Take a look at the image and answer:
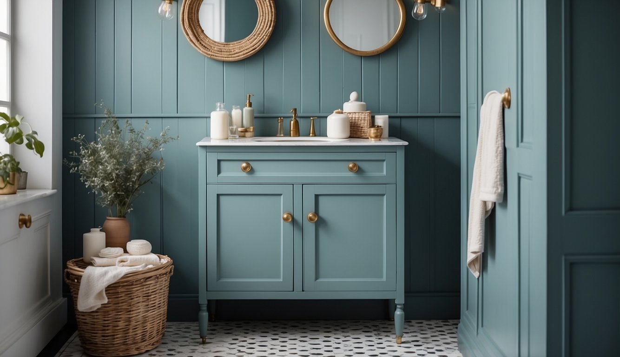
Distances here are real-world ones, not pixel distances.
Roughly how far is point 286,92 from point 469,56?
0.97 metres

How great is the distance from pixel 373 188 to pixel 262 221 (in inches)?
20.5

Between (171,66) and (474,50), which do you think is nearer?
(474,50)

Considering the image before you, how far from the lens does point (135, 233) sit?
3.11 meters

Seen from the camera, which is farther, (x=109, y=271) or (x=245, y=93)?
(x=245, y=93)

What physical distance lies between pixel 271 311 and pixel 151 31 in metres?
1.57

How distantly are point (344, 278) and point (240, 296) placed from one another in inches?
19.1

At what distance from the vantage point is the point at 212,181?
2686 millimetres

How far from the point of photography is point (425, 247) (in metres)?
3.17

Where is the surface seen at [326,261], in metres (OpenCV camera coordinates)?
(0.07, 0.38, 2.73)

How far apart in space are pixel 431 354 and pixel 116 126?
1.81 m

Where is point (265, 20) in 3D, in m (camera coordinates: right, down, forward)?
(-0.22, -0.79, 3.01)

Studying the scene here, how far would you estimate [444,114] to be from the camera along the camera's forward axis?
3.10m

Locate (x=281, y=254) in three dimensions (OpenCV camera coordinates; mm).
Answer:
(-130, 343, 2725)

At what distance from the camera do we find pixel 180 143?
122 inches

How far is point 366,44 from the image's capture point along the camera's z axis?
3061mm

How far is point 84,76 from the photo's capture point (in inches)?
121

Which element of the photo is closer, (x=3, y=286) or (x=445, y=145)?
(x=3, y=286)

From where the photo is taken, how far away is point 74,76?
3.06 meters

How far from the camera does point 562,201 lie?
168cm

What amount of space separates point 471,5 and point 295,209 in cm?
116
